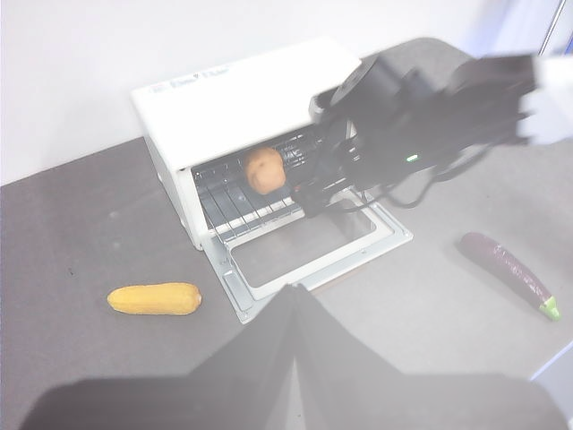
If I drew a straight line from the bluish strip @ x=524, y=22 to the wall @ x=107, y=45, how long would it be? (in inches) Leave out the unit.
52.5
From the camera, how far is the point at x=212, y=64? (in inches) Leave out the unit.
33.8
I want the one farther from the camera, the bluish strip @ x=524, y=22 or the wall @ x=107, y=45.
bluish strip
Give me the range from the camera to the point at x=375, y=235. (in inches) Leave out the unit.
25.0
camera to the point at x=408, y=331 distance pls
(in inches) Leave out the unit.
22.3
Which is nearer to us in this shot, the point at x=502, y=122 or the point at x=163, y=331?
point at x=502, y=122
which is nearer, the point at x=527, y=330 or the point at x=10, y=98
point at x=527, y=330
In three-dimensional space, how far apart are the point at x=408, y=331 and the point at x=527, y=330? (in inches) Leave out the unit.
6.4
